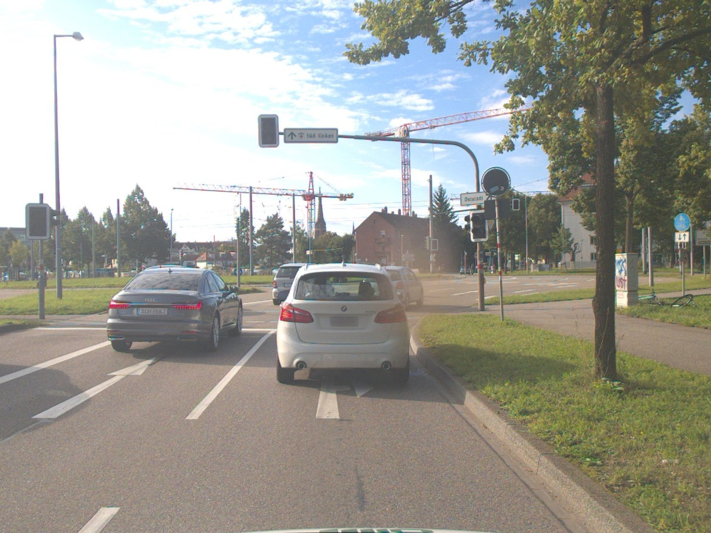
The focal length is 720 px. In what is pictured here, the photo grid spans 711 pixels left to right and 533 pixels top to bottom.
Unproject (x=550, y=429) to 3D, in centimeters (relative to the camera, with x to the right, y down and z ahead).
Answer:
(163, 129, 604)

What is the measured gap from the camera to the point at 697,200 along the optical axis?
3698 centimetres

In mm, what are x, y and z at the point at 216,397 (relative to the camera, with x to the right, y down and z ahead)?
(-1667, 1494, 8546)

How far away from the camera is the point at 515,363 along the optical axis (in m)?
9.88

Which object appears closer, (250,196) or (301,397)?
(301,397)

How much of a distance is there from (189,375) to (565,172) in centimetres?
2485

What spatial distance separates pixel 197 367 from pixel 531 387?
5.42 meters

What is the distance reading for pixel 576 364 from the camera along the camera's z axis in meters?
9.70

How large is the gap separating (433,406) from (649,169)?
2485 centimetres

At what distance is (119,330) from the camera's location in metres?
11.8

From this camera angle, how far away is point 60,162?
26.2 metres

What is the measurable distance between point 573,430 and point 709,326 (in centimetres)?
1011

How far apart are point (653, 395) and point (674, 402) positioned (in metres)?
0.36

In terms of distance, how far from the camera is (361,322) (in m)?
8.94

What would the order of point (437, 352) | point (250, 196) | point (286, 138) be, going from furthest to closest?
point (250, 196) > point (286, 138) > point (437, 352)

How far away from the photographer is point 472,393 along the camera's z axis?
805cm

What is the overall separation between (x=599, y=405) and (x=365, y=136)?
17530 mm

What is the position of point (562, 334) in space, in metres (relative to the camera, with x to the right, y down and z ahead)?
(3.87, 1.21, 13.52)

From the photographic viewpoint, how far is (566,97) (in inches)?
365

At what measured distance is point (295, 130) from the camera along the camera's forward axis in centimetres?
2318

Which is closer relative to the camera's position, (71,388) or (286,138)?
(71,388)

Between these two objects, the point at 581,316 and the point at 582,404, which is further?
the point at 581,316

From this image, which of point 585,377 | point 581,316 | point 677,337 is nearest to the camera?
point 585,377
